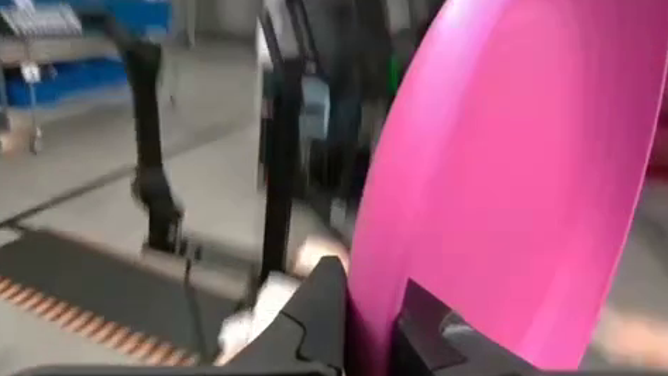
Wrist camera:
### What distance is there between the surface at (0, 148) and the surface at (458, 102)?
~3938 millimeters

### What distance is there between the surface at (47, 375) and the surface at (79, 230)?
~2716 millimeters

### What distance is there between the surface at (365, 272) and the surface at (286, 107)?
~629 millimeters

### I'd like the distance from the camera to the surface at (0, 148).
~3148 millimeters

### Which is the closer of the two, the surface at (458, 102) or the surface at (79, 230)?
the surface at (458, 102)

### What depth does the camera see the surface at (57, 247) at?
~2211 millimeters

